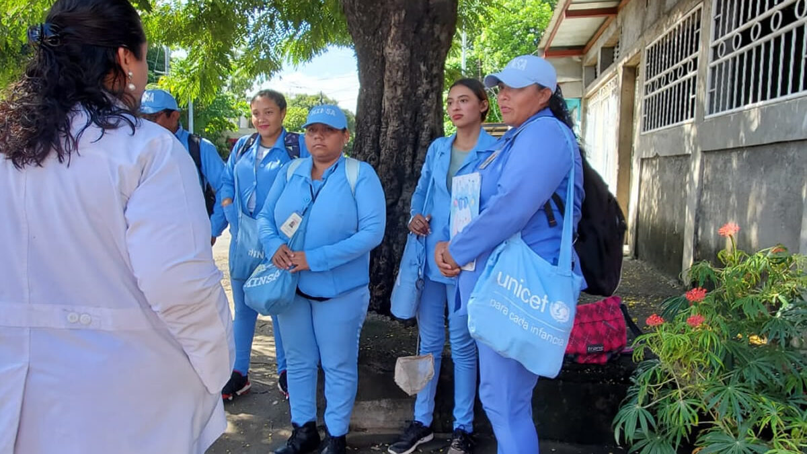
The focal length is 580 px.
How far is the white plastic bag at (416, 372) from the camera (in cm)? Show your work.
Edges: (414, 355), (414, 395)
Physical size ~ 19.3 cm
Size in pixels = 395 - 355 = 40 px
Depth = focal length * physical size / size in pixels = 580 * 19.3 / 40 = 279.9 cm
